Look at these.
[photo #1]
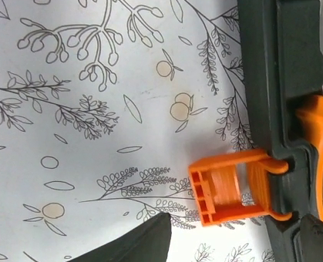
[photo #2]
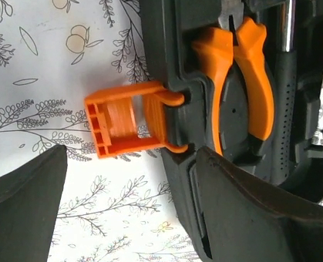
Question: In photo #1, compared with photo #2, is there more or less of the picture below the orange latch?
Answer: Less

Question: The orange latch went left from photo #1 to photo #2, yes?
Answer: Yes

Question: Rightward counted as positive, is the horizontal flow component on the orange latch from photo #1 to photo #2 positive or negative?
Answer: Negative

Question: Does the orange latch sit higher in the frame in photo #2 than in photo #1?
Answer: Yes

